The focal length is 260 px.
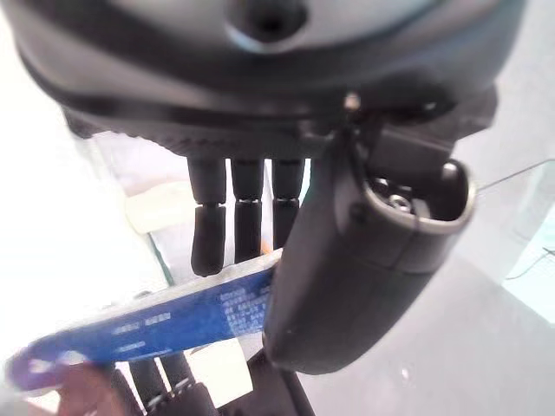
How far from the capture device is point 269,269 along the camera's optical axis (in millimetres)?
111

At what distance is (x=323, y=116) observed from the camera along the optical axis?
5.4 centimetres

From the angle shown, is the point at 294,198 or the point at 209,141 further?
the point at 294,198

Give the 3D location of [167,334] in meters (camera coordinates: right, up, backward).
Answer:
(-0.050, -0.054, -0.119)

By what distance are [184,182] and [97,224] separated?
0.19 metres

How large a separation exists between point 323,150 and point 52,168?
0.43m

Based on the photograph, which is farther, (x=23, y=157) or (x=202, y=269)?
(x=23, y=157)

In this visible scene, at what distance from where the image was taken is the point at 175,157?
524mm

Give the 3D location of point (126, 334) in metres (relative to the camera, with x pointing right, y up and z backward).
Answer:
(-0.074, -0.057, -0.127)

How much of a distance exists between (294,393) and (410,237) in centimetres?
65.4

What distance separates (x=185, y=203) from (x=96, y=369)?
386 mm

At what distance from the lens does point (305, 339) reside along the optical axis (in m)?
0.08

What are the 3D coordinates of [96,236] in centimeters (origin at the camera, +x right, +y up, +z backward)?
(-29.2, -3.2, -42.0)

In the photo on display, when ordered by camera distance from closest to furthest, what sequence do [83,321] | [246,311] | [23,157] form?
[246,311] < [83,321] < [23,157]

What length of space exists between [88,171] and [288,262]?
0.41 m

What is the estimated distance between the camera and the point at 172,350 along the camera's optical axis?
0.401ft

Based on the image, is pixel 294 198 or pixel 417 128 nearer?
pixel 417 128

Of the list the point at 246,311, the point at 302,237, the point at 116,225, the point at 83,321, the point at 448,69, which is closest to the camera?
the point at 448,69

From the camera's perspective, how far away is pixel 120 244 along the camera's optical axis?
45.2 cm

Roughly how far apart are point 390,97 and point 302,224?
0.04m

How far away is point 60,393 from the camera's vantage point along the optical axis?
140 millimetres

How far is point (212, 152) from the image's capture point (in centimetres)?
7.1

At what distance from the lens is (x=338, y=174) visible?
0.06 m
